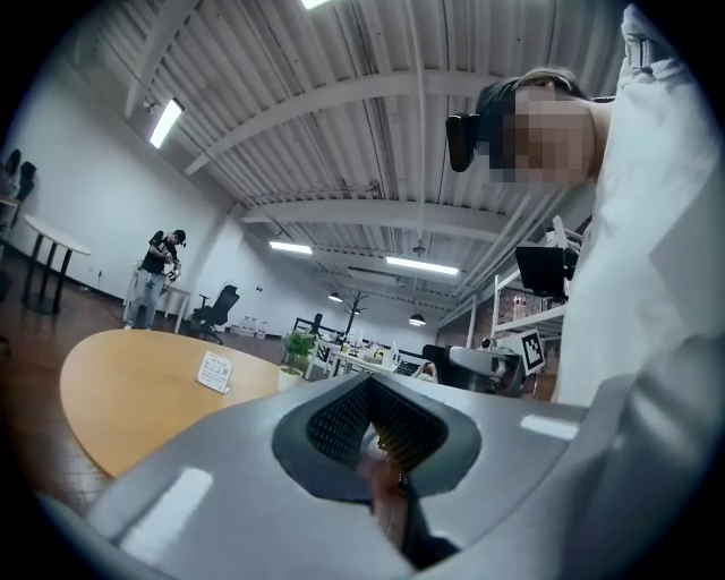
From where the camera is, is pixel 499,227 the more distant one compared to pixel 239,238?
Nope.
What's the spatial distance between pixel 239,238 and pixel 499,227?
Around 5.1 m.
If I'm looking through this camera, how far away is pixel 421,221?
Around 2.0 m.
